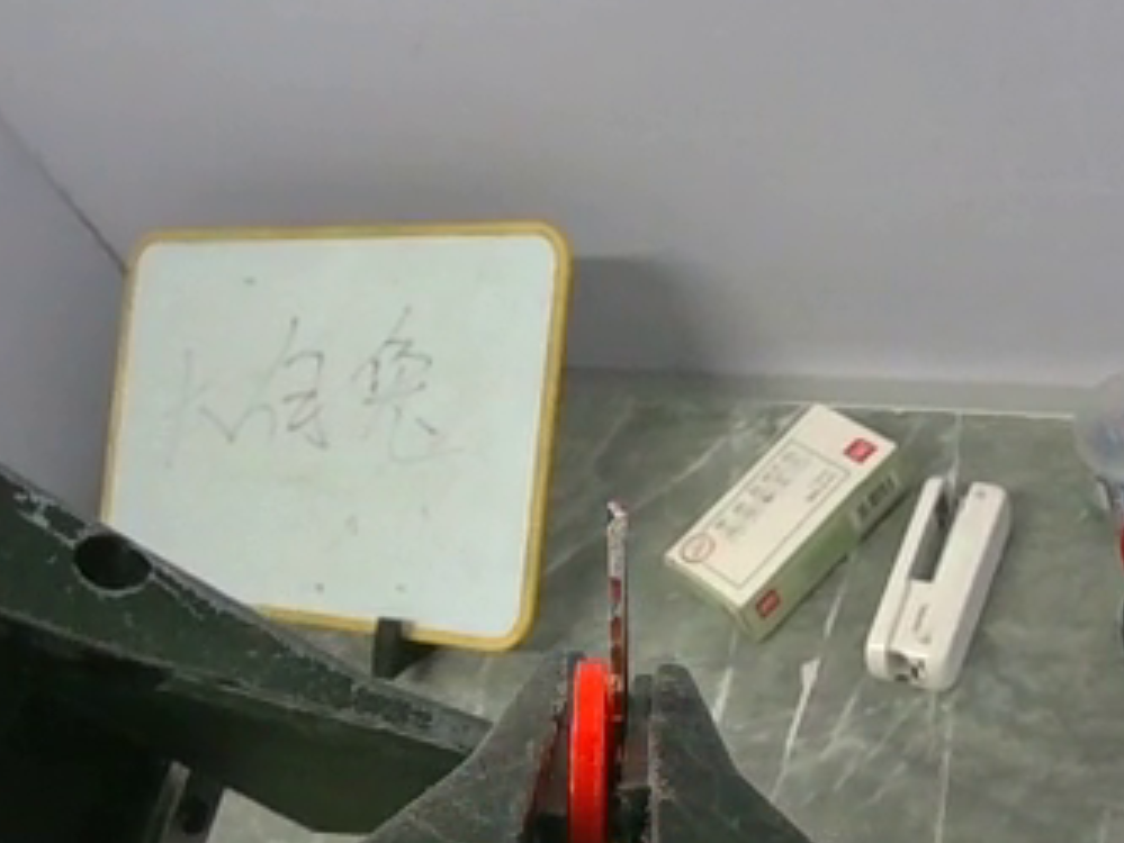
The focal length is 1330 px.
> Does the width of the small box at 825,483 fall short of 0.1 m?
Yes
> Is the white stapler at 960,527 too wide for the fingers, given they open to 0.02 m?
Yes
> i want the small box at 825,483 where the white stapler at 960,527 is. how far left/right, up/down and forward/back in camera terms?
0.058 m to the right / 0.021 m down / 0.030 m back
